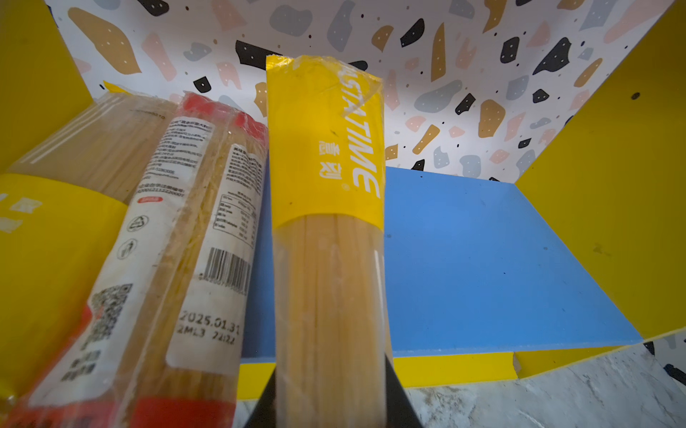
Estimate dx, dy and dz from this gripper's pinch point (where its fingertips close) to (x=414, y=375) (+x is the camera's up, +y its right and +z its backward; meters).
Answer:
(-0.113, 0.090, -0.187)

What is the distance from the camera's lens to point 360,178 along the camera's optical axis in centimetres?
10.0

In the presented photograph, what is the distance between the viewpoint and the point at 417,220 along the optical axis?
0.800 ft

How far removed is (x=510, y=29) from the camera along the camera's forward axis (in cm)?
29.3

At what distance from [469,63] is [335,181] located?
0.336 meters

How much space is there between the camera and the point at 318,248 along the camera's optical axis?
0.078 metres

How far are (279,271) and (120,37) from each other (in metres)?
0.351

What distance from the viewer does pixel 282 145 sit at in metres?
0.108

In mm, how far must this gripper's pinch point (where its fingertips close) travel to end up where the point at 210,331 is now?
64

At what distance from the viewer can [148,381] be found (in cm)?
9.2

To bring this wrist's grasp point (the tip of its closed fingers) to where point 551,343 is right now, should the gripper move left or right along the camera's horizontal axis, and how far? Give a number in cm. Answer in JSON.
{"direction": "right", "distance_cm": 16.9}

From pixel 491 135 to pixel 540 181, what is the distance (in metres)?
0.124

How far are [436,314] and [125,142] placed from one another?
10.45 inches

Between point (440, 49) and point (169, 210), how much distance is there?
0.342 m

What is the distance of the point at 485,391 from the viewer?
11.59 inches

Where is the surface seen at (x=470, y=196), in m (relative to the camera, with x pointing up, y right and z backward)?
(0.032, 0.160, -0.292)

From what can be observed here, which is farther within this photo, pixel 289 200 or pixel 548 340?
pixel 548 340

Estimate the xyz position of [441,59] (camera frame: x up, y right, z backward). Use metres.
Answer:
(0.200, 0.133, -0.310)

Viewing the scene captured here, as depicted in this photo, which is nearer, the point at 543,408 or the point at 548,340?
the point at 548,340

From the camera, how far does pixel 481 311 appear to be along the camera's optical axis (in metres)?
0.194

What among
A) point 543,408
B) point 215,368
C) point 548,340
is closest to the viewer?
point 215,368

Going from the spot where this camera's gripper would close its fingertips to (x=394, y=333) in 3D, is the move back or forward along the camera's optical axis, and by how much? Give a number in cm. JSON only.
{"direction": "forward", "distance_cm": 7.3}

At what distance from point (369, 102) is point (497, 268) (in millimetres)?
192

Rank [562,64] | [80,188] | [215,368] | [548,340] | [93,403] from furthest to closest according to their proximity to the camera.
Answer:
[562,64] > [548,340] > [80,188] > [215,368] > [93,403]

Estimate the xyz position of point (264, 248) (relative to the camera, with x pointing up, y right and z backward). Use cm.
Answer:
(-1.7, -5.7, -18.5)

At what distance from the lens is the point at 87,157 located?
0.162m
